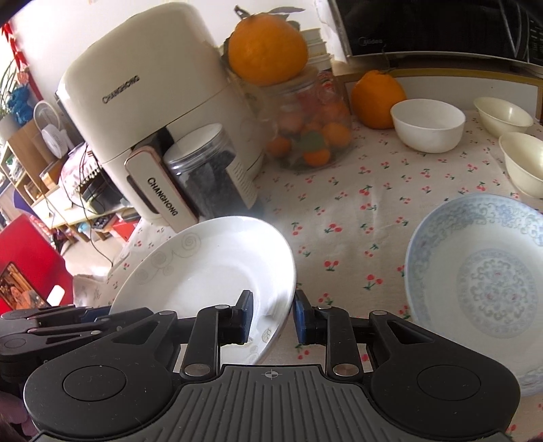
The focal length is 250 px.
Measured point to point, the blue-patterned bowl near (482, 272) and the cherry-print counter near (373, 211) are 5 inches apart.
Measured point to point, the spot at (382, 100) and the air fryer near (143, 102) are 13 inches apart.
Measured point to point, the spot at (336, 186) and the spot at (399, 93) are 8 inches apart.
